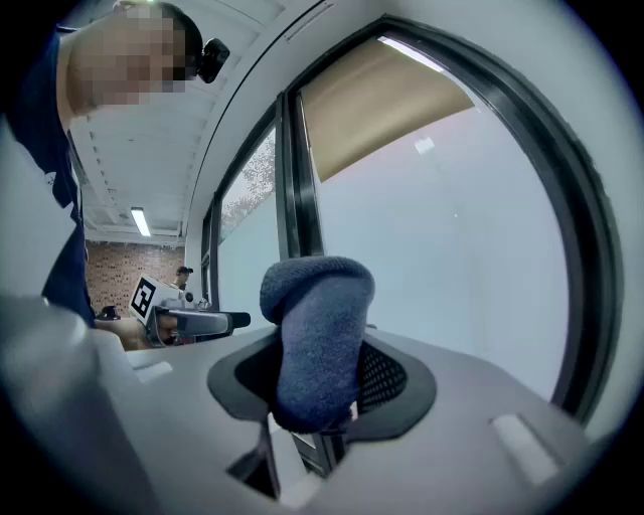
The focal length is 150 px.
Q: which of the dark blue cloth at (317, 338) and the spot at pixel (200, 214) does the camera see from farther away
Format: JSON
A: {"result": "spot at pixel (200, 214)"}
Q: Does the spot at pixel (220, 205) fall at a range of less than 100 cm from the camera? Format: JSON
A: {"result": false}
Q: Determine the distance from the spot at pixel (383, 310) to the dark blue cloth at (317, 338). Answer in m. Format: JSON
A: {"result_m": 0.375}
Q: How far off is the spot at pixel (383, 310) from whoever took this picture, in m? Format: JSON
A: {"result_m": 0.385}
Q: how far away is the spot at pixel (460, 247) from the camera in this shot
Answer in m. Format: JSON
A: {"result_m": 0.273}
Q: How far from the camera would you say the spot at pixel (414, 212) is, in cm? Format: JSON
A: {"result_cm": 34.7}
